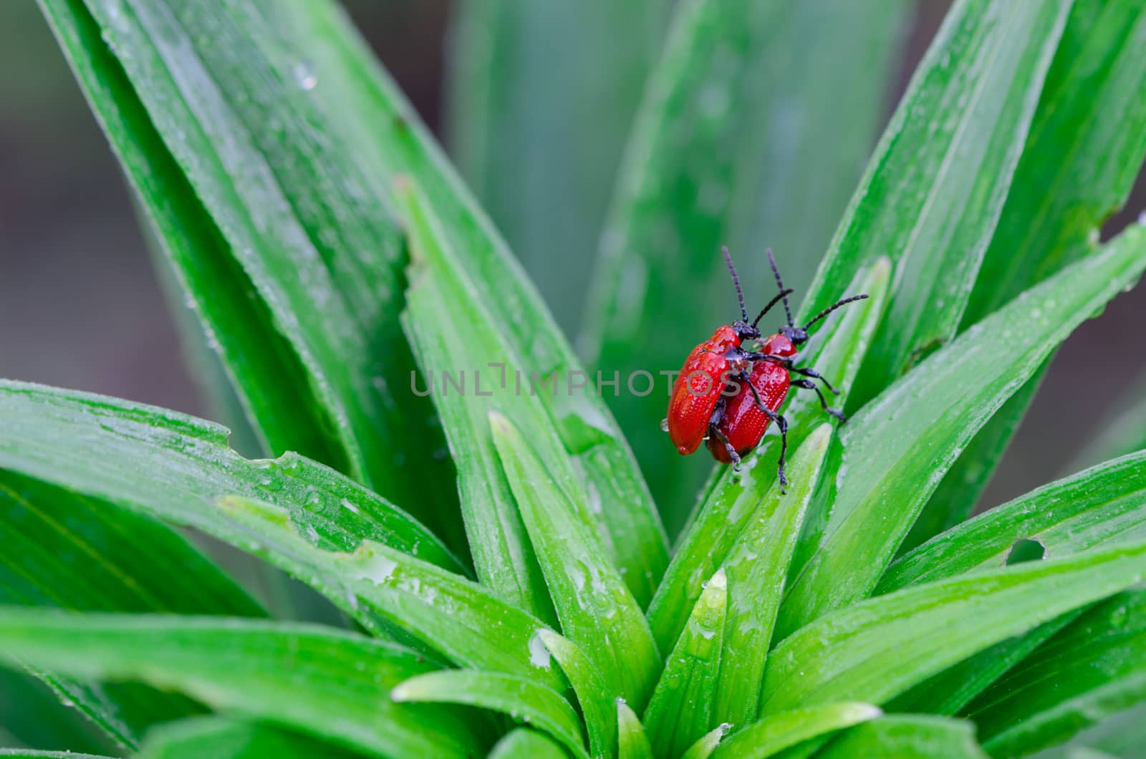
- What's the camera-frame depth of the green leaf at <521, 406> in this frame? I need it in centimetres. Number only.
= 5.3
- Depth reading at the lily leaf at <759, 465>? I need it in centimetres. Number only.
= 5.3
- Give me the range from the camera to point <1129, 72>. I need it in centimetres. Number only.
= 5.7
